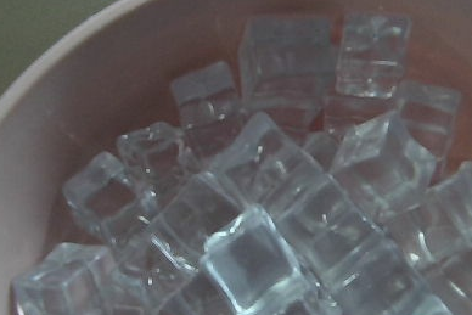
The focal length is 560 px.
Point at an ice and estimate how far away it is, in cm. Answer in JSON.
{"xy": [374, 43], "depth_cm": 16.1}
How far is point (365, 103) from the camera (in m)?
0.171
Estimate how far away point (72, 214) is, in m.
0.181
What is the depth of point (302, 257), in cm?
16.6
